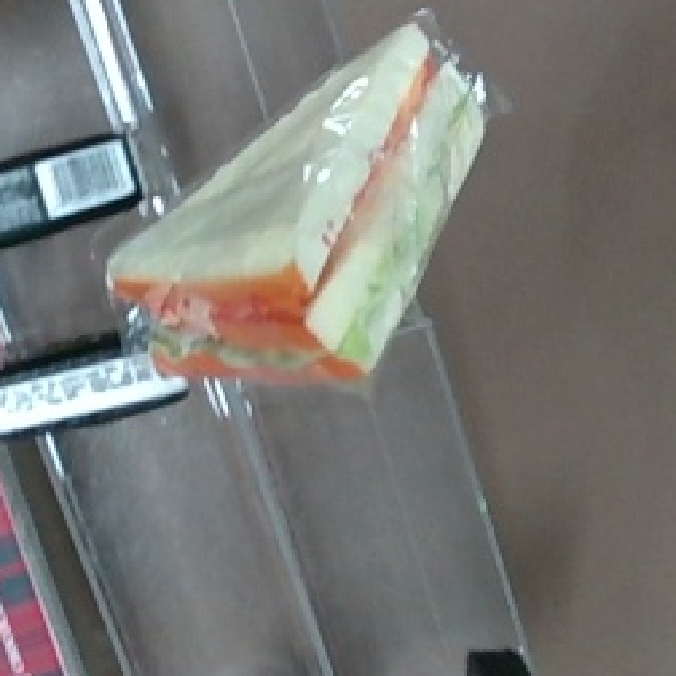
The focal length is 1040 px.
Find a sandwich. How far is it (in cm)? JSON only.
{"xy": [283, 272], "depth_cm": 26.5}
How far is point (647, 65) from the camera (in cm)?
54.5
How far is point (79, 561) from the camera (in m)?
0.520
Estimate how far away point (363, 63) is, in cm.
35.0
